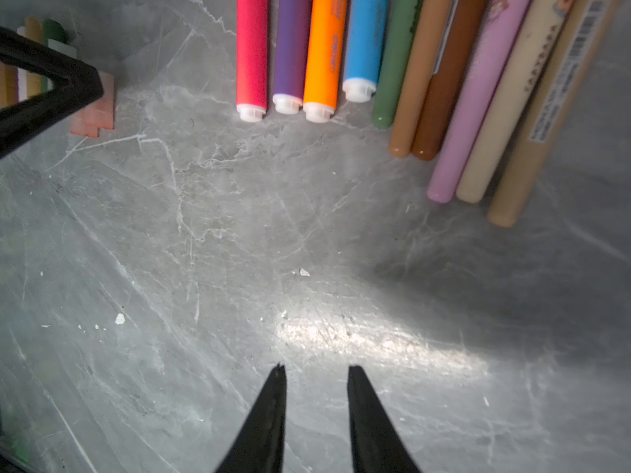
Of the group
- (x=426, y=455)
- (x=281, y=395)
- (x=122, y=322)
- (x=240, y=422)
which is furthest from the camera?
(x=122, y=322)

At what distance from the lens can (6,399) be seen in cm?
33.1

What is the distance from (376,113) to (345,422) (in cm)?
15.2

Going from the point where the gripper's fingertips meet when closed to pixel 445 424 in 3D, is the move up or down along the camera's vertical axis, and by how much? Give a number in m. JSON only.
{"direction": "down", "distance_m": 0.037}

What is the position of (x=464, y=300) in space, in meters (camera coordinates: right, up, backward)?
(0.066, -0.027, -0.119)

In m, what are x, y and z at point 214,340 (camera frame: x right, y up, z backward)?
(-0.068, -0.066, -0.181)

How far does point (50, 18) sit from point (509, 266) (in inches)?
13.95

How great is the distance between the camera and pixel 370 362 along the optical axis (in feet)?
0.46

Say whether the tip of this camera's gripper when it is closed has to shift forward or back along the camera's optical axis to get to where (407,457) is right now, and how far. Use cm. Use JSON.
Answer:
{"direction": "back", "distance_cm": 3.5}

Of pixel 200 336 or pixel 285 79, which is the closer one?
pixel 285 79

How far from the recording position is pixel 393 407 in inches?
5.46

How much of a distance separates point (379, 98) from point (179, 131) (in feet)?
0.43

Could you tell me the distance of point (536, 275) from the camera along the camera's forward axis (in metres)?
0.11

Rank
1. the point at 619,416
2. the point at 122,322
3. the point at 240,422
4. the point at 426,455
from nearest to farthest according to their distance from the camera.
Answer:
the point at 619,416, the point at 426,455, the point at 240,422, the point at 122,322

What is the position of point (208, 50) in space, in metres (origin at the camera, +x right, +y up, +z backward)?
(-0.063, 0.104, -0.154)

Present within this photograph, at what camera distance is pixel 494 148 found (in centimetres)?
9.9

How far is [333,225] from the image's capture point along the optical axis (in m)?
0.14

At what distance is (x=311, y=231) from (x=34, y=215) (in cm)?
29.0

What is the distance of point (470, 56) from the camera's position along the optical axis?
0.336 feet

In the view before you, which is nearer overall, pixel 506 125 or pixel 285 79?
pixel 506 125

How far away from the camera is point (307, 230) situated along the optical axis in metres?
0.14

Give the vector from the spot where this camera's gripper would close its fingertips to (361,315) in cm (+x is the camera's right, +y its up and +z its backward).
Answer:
(2.5, 0.9, -4.3)

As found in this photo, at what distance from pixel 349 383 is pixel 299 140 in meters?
0.11

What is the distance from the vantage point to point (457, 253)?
11.8 cm

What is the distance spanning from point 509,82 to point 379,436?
0.378ft

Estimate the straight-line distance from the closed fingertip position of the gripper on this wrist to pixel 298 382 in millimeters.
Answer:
72

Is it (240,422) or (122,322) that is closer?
(240,422)
